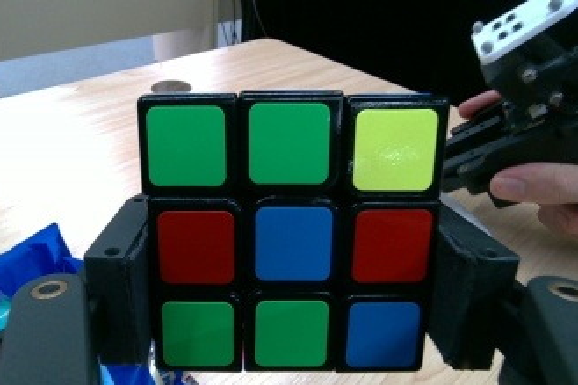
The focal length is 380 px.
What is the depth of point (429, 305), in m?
0.08
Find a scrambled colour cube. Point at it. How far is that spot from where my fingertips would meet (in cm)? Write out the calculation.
Where the fingertips would meet: at (274, 217), depth: about 11.2 cm
Scrambled colour cube: at (290, 231), depth: about 7.6 cm
Forward = object depth - fingertip depth = 7.6 - 11.2 = -3.6 cm
Right of the fingertips: about 0.0 cm
Down from the fingertips: about 0.2 cm
Distance = sqrt(forward^2 + right^2 + down^2) = sqrt((-3.6)^2 + 0.0^2 + 0.2^2) = 3.6 cm
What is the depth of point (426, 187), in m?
0.07
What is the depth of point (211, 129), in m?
0.07
